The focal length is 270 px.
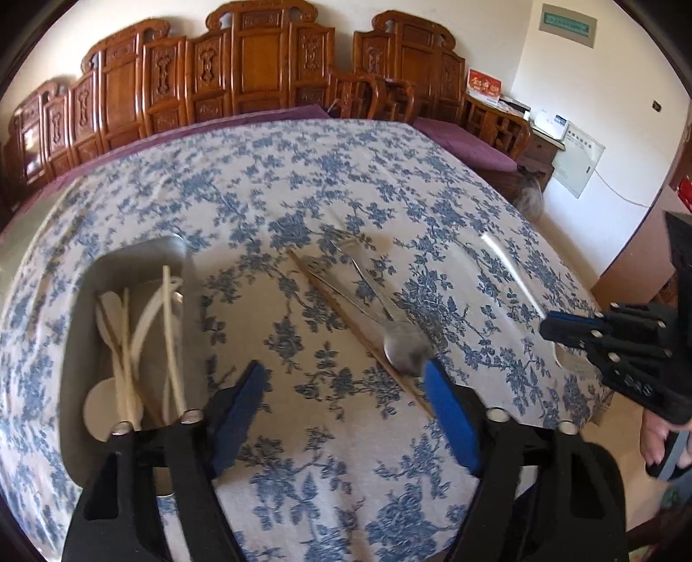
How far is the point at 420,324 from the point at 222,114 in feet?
4.169

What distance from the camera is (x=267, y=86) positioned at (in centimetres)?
90.9

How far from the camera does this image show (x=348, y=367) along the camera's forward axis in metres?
0.205

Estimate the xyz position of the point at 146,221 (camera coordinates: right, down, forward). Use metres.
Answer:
(-0.279, -0.101, 0.286)

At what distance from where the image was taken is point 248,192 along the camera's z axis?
336 millimetres

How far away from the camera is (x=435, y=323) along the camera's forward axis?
0.787 ft

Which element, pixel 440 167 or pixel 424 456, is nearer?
pixel 424 456

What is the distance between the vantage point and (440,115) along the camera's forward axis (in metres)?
1.218

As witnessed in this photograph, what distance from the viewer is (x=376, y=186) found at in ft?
1.259

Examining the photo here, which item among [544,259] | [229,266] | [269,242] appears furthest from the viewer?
[544,259]

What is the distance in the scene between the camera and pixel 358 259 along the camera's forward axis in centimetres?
27.9

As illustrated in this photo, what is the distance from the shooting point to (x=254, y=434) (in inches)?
6.42

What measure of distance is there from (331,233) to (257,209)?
0.350ft

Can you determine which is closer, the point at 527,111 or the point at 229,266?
the point at 229,266

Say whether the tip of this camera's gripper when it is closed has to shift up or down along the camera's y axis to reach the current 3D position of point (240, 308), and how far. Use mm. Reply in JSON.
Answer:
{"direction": "up", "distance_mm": 22}

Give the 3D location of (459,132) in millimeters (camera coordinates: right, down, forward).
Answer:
(568, -809, 1064)

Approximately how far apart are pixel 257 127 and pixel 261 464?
0.664 metres

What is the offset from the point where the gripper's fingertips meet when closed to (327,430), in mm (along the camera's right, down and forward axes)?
(-13, 63, 42)

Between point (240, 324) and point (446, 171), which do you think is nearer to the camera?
point (240, 324)

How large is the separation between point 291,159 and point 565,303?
49.6 centimetres

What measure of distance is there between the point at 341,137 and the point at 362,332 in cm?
47.2

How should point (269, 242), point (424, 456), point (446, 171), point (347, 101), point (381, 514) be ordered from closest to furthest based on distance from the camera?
point (381, 514) < point (424, 456) < point (269, 242) < point (446, 171) < point (347, 101)

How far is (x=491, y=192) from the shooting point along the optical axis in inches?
17.74

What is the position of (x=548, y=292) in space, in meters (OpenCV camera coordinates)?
(0.282, -0.002, 0.291)

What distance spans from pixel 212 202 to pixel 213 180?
73mm

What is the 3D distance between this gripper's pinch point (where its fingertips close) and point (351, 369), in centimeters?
7.8

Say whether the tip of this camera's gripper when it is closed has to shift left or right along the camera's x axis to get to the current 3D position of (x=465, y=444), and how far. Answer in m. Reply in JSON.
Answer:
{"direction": "right", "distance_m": 0.039}
